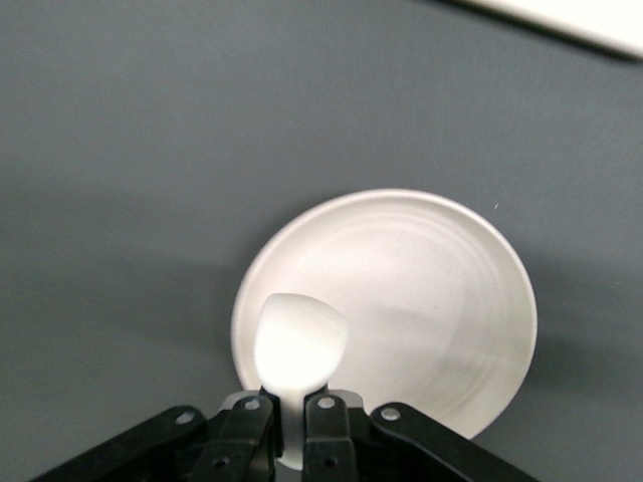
[request] Work out how far point <371, 121> is from the camera's viewpoint. Report lengths in centimeters.
[reply] 25.2 centimeters
[request] Judging from the image, how far is point <385, 312> from point <602, 248>? Report lengths in centimeters.
[reply] 16.1 centimeters
[request] Checking: how far is point <514, 93> from my camera right now? Report lengths in centimeters.
[reply] 24.8 centimeters
[request] What is the distance between point <111, 167> and point <270, 181>, measured point to point? Report lengths in centimeters.
[reply] 10.6 centimeters
[request] What is the true 3D distance from point <371, 121> to point <163, 365>? Report lengths in centimeters.
[reply] 23.3 centimeters
[request] How far does the camera sit from point <270, 181>? Report lengths in centimeters.
[reply] 26.1 centimeters
